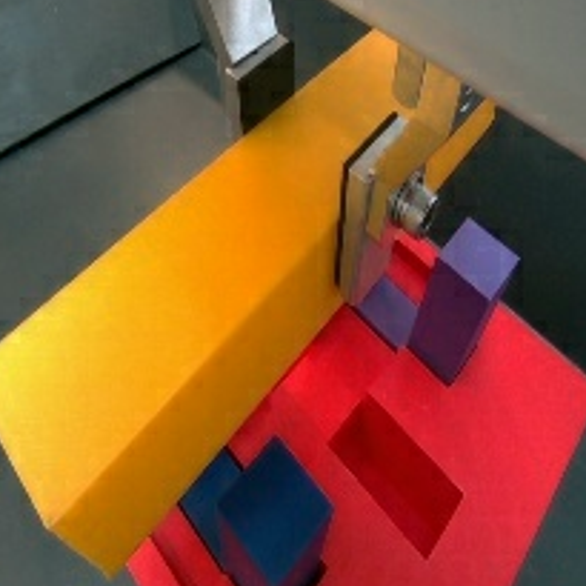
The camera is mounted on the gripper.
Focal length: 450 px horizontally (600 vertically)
Is the bar at pixel [187, 330] nearer than 20 cm to the camera or not?
A. No B. Yes

B.

am i right that the surface at [450, 281] is further from camera than the surface at [4, 207]
A. Yes B. No

B.

Please compute the straight-line distance between the bar at pixel [187, 330] and the surface at [538, 450].
A. 21 cm B. 45 cm C. 10 cm D. 4 cm

A.

Tell me how far it is between the surface at [507, 498] and the surface at [135, 70].
A. 44 cm B. 22 cm

A.

camera to the surface at [135, 70] distance pls
A. 21 cm B. 46 cm

B.

